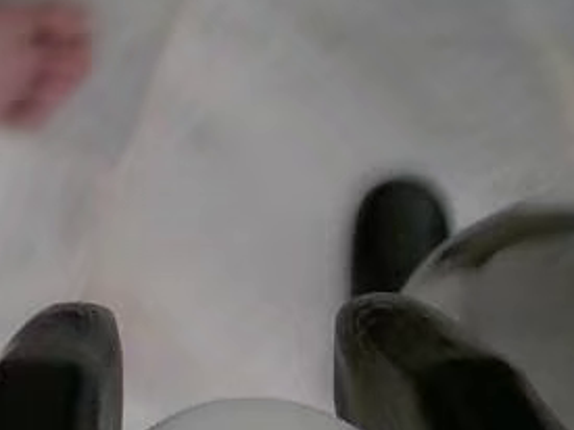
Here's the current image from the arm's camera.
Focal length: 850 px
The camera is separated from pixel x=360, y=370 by 9.1 centimetres.
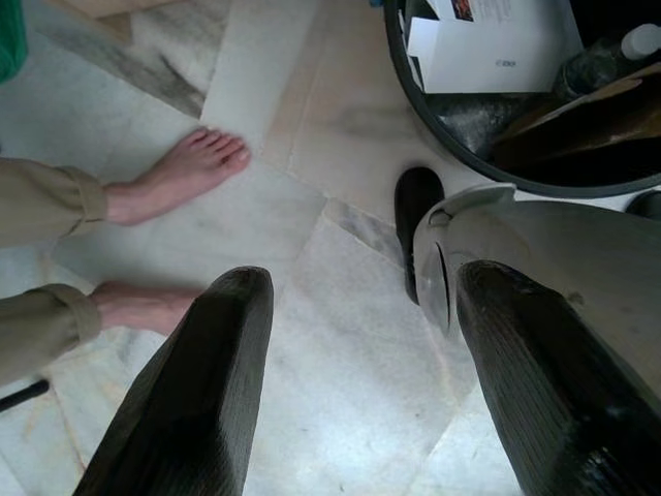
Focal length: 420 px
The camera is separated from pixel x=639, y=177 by 32.9 centimetres.
